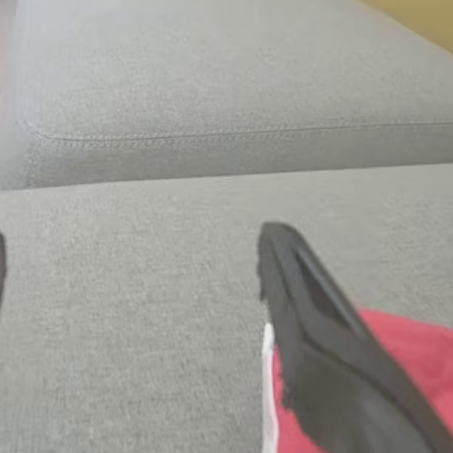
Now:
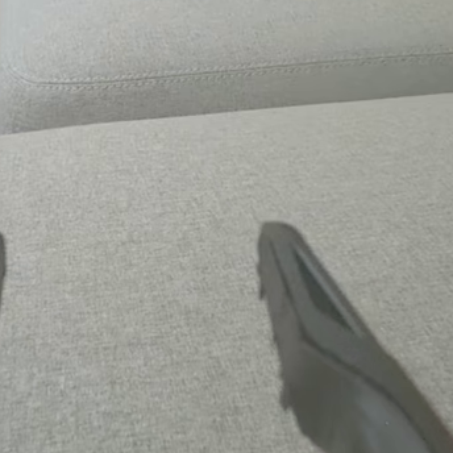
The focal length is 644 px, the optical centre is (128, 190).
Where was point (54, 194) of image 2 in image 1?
[77, 252]
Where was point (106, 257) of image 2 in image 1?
[127, 315]
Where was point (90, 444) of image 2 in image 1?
out of view
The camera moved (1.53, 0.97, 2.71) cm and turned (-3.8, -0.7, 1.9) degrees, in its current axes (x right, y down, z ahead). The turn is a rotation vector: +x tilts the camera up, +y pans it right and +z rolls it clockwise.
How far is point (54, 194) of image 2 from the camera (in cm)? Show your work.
Same point in image 1: (77, 252)
Lens distortion: small
Corrected for the turn = (77, 252) rotated by (3.8, 0.7, -1.9) degrees = (86, 211)
Shift in x = 86 - 54 = 32 px
Pixels from centre = 86 - 128 = -42 px
Depth = (focal length * move right - pixels from centre * move ahead) / shift = (644 * 1.53 - (-42) * 2.71) / 32 = (985.32 - (-113.82)) / 32 = 1099.14 / 32 = 34.3 cm
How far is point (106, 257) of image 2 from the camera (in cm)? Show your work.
Same point in image 1: (127, 315)
Lens distortion: small
Corrected for the turn = (127, 315) rotated by (3.8, 0.7, -1.9) degrees = (138, 271)
Shift in x = 138 - 106 = 32 px
Pixels from centre = 138 - 128 = 10 px
Depth = (focal length * move right - pixels from centre * move ahead) / shift = (644 * 1.53 - 10 * 2.71) / 32 = (985.32 - 27.1) / 32 = 958.22 / 32 = 29.9 cm
